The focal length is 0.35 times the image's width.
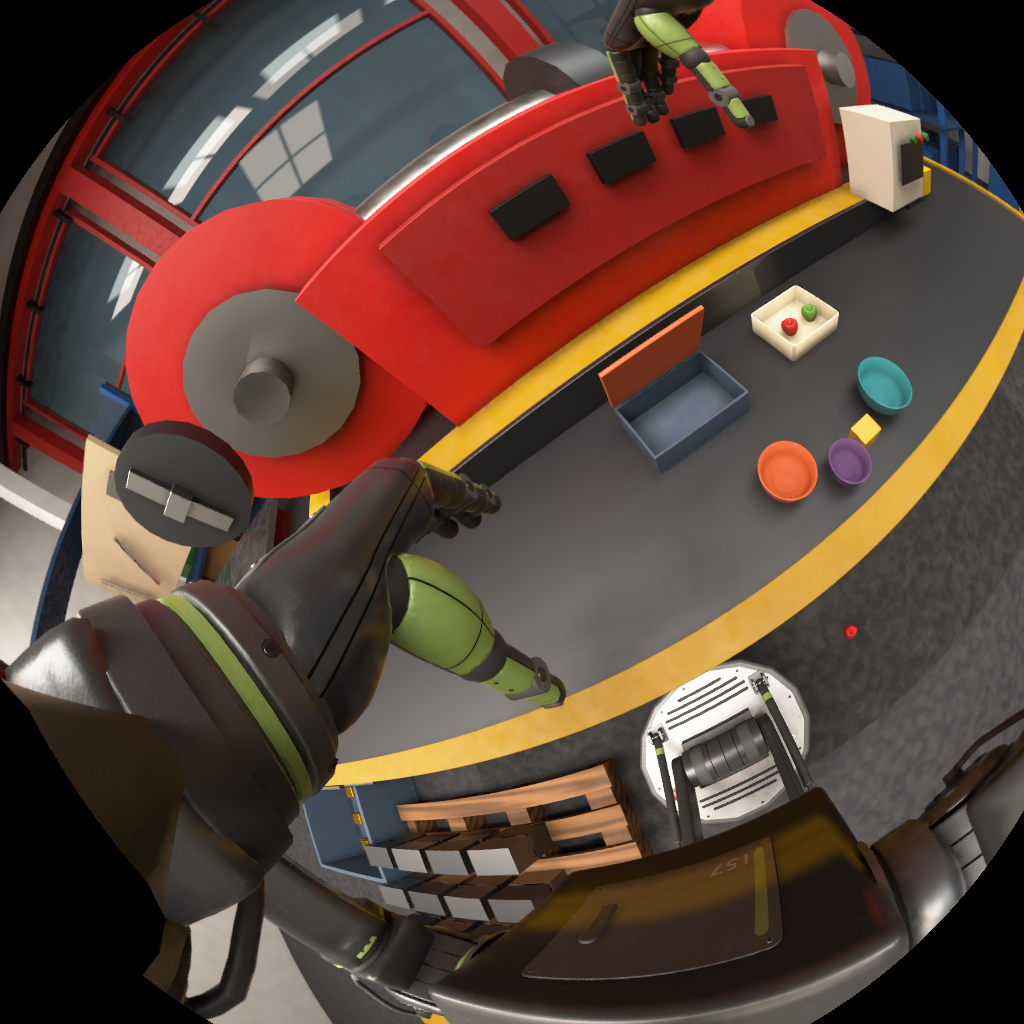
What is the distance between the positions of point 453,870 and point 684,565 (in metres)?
1.310

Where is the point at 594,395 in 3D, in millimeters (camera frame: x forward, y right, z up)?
(651, 159, 224)

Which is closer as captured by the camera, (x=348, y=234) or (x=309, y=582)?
(x=309, y=582)

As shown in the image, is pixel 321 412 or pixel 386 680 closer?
pixel 321 412

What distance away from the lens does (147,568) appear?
3.966 feet

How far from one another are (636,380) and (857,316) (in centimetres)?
54.9

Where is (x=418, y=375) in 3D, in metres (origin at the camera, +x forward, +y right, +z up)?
(0.607, -0.171, 0.250)

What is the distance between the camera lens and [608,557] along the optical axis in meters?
0.565

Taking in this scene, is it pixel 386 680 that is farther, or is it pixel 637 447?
pixel 386 680

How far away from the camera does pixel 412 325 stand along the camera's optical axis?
52.6 cm

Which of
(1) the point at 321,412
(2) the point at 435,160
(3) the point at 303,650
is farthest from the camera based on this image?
(1) the point at 321,412

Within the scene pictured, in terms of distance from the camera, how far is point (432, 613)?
3.77 inches

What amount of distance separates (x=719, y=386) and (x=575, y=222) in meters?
0.375

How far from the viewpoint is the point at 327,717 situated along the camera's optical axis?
60 millimetres

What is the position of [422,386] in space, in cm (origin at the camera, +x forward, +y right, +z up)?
(62.8, -16.8, 23.5)

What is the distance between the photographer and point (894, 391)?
1.080ft

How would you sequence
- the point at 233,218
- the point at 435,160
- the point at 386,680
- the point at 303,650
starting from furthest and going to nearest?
the point at 386,680 → the point at 435,160 → the point at 233,218 → the point at 303,650

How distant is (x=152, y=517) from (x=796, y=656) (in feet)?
5.567

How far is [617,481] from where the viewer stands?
23.77 inches

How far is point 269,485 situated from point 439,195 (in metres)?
0.766

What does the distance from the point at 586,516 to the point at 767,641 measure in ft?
3.018

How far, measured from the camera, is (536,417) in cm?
65.1

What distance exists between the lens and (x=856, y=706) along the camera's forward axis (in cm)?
65.9
